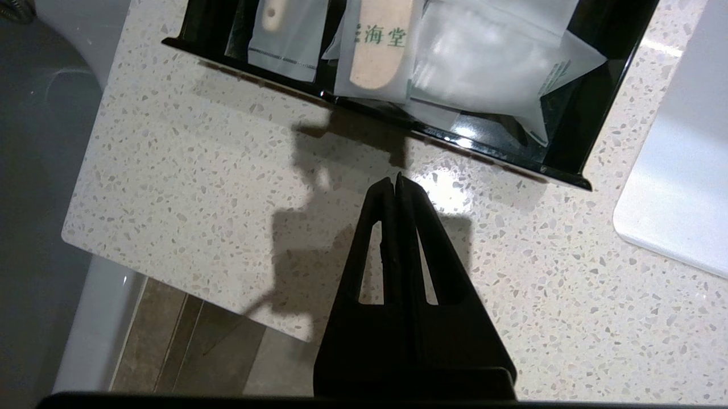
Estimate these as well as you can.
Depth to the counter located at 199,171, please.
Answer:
Estimated at 23.1 cm.
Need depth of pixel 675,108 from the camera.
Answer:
Roughly 33.4 cm from the viewpoint.
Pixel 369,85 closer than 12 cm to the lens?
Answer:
no
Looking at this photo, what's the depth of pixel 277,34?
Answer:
Roughly 20.3 cm.
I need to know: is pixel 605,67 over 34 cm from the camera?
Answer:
no
